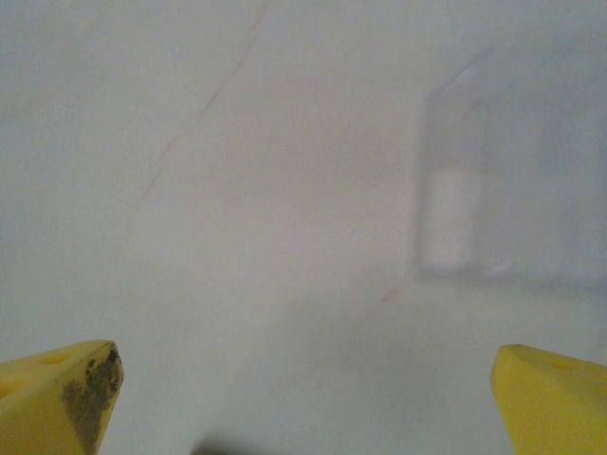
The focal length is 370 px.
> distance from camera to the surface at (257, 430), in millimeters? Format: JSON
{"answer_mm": 209}
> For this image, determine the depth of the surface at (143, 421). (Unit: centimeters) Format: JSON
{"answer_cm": 22.1}
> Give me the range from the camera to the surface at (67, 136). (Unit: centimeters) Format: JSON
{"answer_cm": 26.1}
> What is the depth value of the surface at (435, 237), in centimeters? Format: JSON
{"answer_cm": 20.5}
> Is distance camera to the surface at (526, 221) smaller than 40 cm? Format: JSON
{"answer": true}
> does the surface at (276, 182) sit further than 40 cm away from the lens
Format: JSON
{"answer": false}
